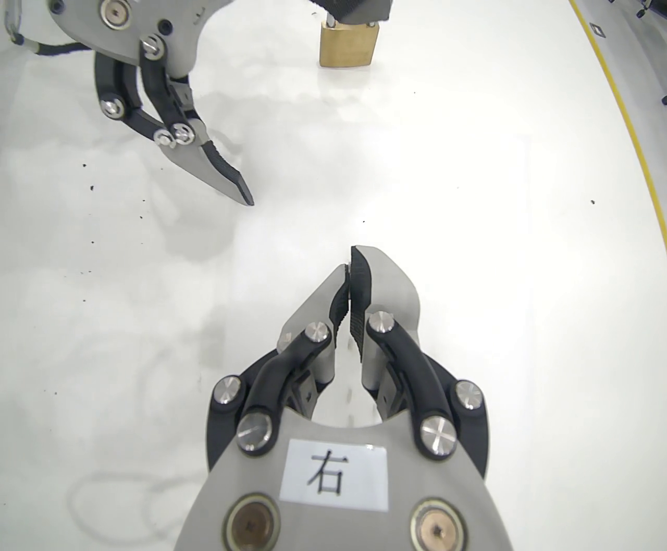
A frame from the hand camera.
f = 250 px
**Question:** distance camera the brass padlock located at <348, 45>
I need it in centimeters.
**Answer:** Roughly 19 centimeters.

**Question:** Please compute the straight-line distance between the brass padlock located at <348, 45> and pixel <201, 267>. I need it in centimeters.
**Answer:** Roughly 20 centimeters.

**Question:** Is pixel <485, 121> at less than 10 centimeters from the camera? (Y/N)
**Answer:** N.

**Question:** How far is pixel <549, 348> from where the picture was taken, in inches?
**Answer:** Roughly 7 inches.

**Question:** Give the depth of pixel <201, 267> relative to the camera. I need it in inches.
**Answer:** Roughly 6 inches.

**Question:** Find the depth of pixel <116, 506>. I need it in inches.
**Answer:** Roughly 5 inches.

